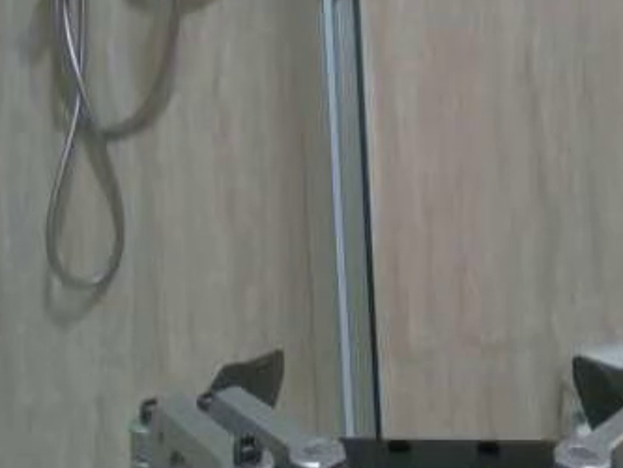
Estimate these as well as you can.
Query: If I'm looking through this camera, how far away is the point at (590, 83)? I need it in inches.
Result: Around 44.6 inches.
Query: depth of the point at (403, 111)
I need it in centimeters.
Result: Roughly 112.4 centimeters from the viewpoint.
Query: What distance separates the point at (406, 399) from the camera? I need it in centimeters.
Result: Close to 111.8 centimeters.
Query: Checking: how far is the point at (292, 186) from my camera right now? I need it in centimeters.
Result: The camera is 110.9 centimeters from the point at (292, 186).
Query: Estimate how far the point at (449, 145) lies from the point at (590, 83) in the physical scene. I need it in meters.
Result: 0.306 meters
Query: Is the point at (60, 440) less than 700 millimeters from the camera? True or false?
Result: false
